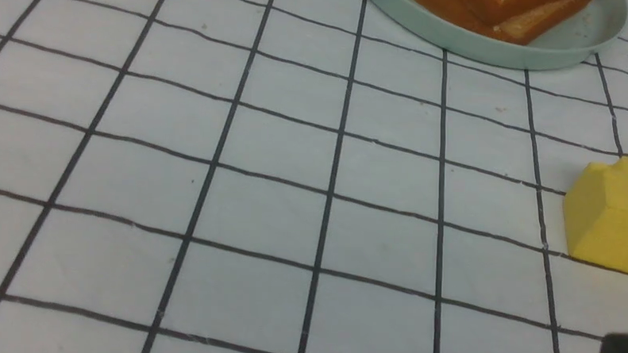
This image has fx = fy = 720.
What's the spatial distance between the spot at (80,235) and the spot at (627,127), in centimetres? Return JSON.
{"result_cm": 30.4}
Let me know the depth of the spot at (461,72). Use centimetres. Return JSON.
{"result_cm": 40.3}
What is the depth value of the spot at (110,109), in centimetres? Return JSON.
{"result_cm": 31.6}
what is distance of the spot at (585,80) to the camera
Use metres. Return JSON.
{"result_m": 0.432}
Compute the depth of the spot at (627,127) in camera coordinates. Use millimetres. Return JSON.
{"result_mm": 405}
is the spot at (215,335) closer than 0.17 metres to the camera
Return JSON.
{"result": false}
